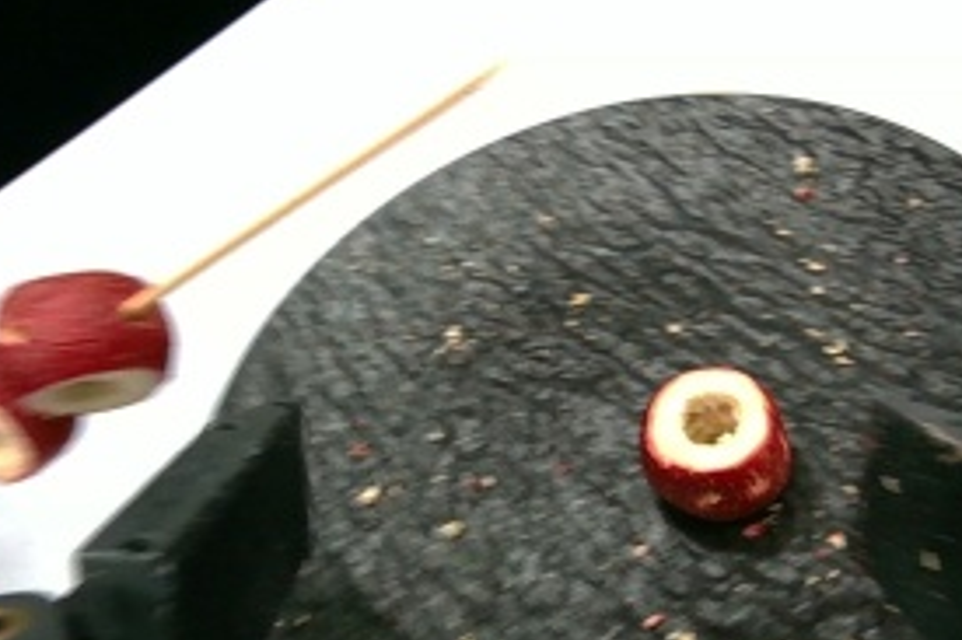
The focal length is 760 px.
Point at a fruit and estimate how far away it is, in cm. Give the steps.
Pixel: (715, 438)
Edges: (715, 368), (715, 519)
Size in the image = 519 − 368 = 151 px
Physical size ≈ 3.1 cm
Depth = focal length × physical size ÷ size in the image = 760 × 3.1 ÷ 151 = 15.6 cm
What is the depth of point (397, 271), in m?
0.24
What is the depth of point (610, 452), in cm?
17.9
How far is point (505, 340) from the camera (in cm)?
21.2
